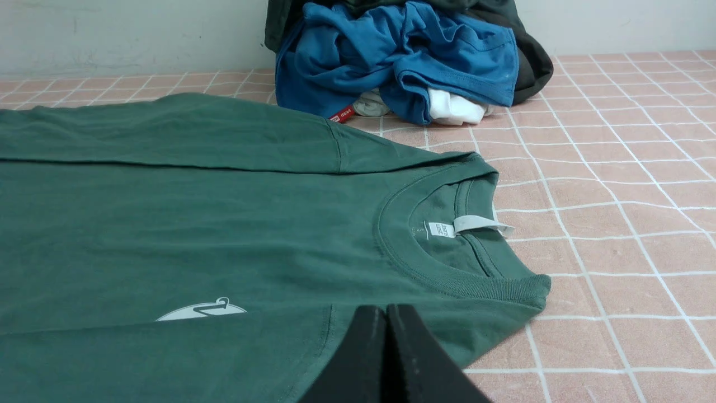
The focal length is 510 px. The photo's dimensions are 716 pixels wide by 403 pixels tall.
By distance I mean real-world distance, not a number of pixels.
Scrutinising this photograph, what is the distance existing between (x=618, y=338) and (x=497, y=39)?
0.35 meters

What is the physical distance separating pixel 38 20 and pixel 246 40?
0.30m

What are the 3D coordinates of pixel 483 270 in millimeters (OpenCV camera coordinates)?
(80, 41, 353)

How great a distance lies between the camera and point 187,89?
2.236ft

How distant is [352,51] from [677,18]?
0.51 m

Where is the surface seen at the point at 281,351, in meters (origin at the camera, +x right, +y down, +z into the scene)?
(-0.052, 0.083, 0.300)

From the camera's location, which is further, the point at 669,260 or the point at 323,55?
the point at 323,55

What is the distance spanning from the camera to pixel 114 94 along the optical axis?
67.6cm

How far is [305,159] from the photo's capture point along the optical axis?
484mm

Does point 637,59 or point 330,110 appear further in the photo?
point 637,59

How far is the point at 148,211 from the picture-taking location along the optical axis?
41.6 centimetres

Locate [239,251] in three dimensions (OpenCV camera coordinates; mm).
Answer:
(-93, 29, 366)

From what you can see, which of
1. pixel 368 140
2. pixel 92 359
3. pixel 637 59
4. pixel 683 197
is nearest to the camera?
pixel 92 359

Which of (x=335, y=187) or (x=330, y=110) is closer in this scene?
(x=335, y=187)

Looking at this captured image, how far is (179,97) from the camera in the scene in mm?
571

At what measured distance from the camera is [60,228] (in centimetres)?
40.1

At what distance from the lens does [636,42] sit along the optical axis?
29.24 inches

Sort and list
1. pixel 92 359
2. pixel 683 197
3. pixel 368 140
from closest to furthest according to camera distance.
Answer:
pixel 92 359
pixel 683 197
pixel 368 140

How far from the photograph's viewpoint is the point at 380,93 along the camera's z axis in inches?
21.88

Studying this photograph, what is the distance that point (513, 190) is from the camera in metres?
0.44

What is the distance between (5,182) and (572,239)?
0.49 meters

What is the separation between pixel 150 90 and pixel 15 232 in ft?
1.11

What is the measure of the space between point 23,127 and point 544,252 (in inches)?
21.11
